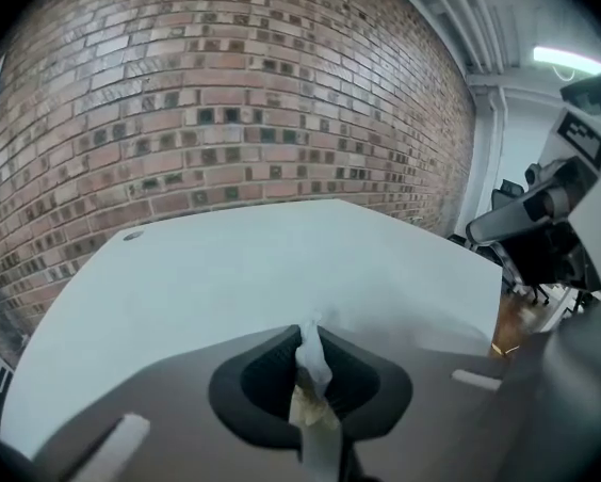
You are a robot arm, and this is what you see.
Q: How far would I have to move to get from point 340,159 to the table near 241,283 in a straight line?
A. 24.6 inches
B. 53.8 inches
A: A
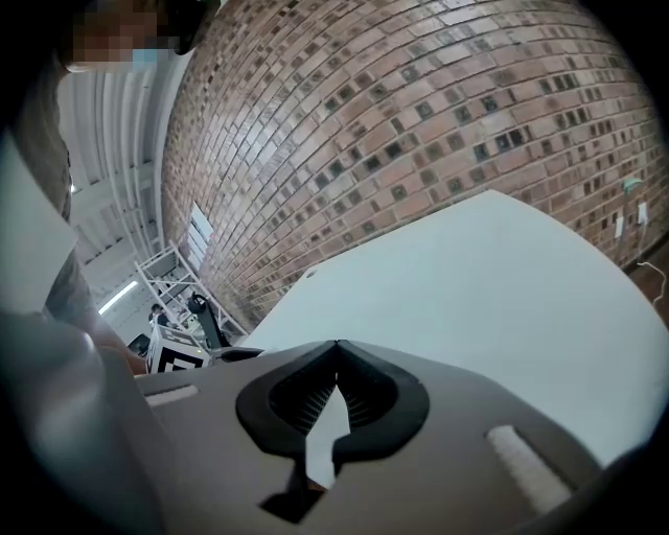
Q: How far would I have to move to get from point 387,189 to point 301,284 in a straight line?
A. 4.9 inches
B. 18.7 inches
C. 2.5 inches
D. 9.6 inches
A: B
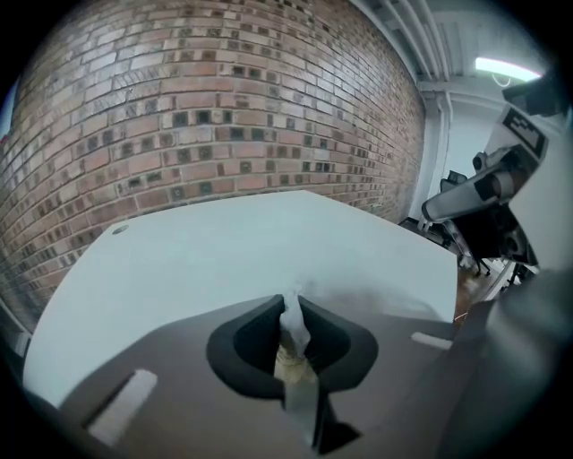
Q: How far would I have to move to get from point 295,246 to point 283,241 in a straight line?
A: 1.0 inches.
